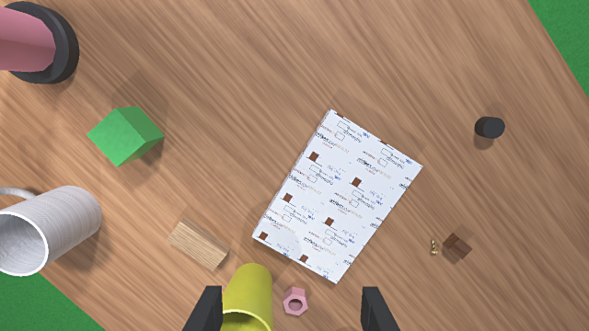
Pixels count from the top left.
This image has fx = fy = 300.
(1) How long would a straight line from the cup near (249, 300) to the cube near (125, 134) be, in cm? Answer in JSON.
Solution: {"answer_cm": 23.4}
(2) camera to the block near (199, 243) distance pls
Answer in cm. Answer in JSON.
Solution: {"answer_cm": 39.7}
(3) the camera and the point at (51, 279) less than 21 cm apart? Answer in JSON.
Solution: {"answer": false}
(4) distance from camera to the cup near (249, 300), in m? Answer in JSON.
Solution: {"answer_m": 0.337}
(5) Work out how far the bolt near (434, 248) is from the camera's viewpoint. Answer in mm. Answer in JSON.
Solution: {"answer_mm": 406}
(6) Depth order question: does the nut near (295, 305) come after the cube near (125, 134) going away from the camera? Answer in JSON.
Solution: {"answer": true}
